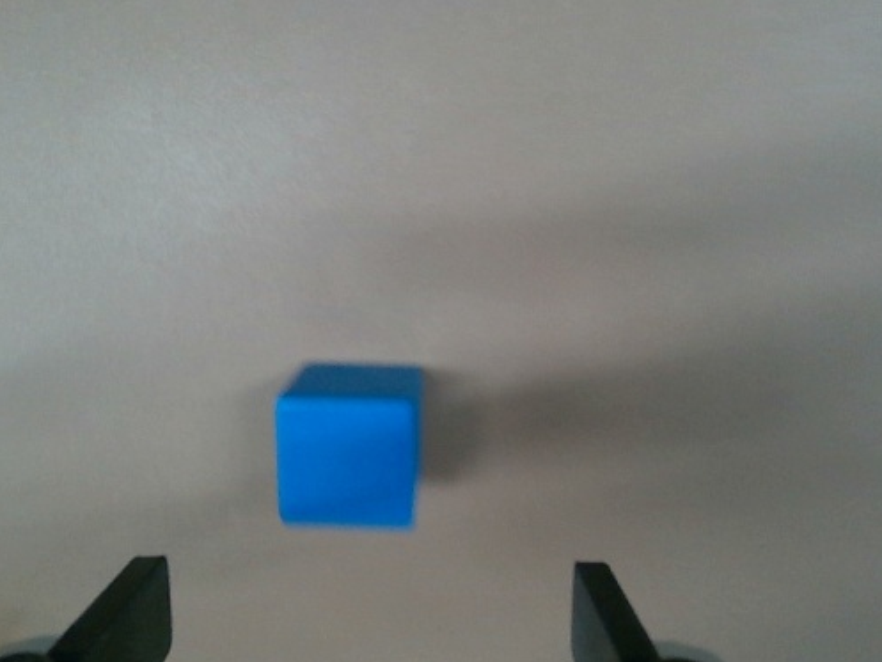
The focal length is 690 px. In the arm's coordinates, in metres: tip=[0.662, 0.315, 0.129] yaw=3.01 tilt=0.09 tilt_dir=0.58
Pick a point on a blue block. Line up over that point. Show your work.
Blue block: pixel (350, 419)
Where the gripper would land: (407, 453)
Gap right in the picture ≈ -0.020 m
Gap up in the picture ≈ 0.013 m
Picture right, in the arm's axes = (cos(yaw), sin(yaw)) = (cos(3.01), sin(3.01)) = (-0.991, 0.131)
Picture up, in the arm's axes = (-sin(yaw), cos(yaw)) = (-0.131, -0.991)
Move = gap right × picture right + gap up × picture up = -0.020 × (-0.991, 0.131) + 0.013 × (-0.131, -0.991) = (0.018, -0.016) m
Target = tip + move = (0.662, 0.315) + (0.018, -0.016) = (0.680, 0.299) m
Length of the move = √(0.018² + (-0.016)²) = 0.024 m
Lined up already (within 0.02 m)? 0.024 ≥ 0.02, so no
